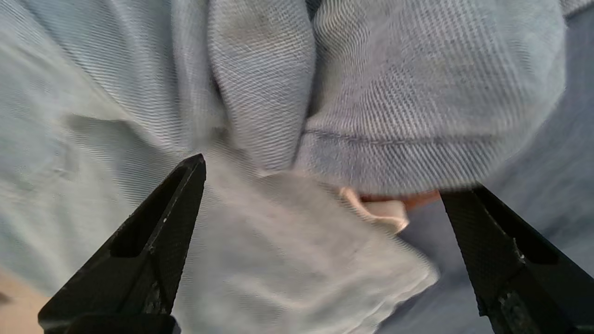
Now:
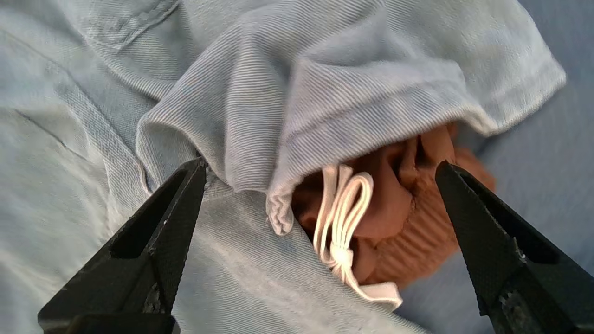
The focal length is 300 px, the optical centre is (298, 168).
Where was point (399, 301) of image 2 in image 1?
[405, 222]
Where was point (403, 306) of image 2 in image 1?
[409, 228]
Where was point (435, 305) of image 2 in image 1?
[443, 231]
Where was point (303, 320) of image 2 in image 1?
[291, 239]
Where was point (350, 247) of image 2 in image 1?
hidden
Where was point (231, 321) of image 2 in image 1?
[209, 237]
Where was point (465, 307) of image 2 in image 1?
hidden
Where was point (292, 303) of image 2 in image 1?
[279, 219]
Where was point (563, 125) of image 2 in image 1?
out of view
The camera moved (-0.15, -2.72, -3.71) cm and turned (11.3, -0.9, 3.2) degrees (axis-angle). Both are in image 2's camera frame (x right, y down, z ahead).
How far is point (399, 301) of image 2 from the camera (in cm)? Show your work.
Same point in image 1: (405, 222)
Lens distortion: small
Without the rotation = (405, 222) rotated by (-11.3, 0.9, -3.2) degrees = (421, 280)
Parallax in x = 421 - 399 = 22 px
Pixels from centre = 421 - 298 = 123 px
Depth = (focal length * move right - pixels from centre * move ahead) / parallax = (300 * (-0.15) - 123 * (-3.71)) / 22 = (-45 - (-456.33)) / 22 = 411.33 / 22 = 18.7 cm
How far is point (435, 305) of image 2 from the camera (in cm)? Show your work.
Same point in image 1: (443, 231)
Lens distortion: small
Without the rotation = (443, 231) rotated by (-11.3, 0.9, -3.2) degrees = (463, 288)
Parallax in x = 463 - 435 = 28 px
Pixels from centre = 463 - 298 = 165 px
Depth = (focal length * move right - pixels from centre * move ahead) / parallax = (300 * (-0.15) - 165 * (-3.71)) / 28 = (-45 - (-612.15)) / 28 = 567.15 / 28 = 20.3 cm
